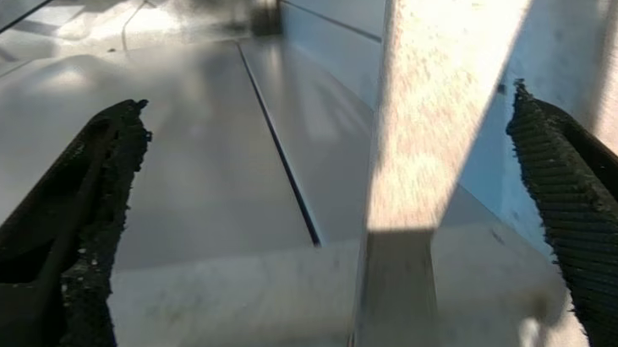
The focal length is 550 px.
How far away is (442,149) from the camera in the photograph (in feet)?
0.36

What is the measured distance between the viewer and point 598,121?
12.8 centimetres

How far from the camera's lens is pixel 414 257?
4.76 inches

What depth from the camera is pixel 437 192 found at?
11.5 cm

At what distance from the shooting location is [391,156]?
111 mm

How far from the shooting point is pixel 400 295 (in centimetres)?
12.2

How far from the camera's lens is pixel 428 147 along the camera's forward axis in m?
0.11

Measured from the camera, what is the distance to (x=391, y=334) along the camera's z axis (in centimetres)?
12.3

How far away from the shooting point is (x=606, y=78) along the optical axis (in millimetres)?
124
